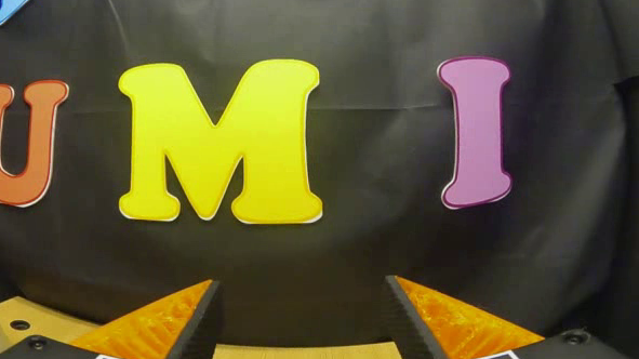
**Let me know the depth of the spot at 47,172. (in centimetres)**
around 51cm

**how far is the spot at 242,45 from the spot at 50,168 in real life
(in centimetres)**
around 45cm

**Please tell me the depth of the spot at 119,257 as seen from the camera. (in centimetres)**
around 55cm

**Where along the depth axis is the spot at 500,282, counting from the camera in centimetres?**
around 63cm

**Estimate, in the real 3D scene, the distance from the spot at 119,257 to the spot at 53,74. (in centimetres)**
around 42cm

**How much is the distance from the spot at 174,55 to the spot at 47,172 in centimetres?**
around 36cm

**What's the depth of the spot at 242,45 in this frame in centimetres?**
around 54cm

